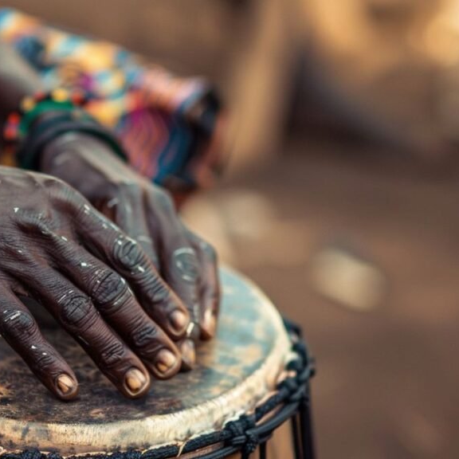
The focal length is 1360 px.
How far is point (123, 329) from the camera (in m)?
0.776
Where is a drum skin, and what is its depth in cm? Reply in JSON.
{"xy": [3, 391], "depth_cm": 78.2}
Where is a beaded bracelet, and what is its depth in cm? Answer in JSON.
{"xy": [52, 124], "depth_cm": 96.5}
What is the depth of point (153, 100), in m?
1.151
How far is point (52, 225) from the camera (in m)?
0.772
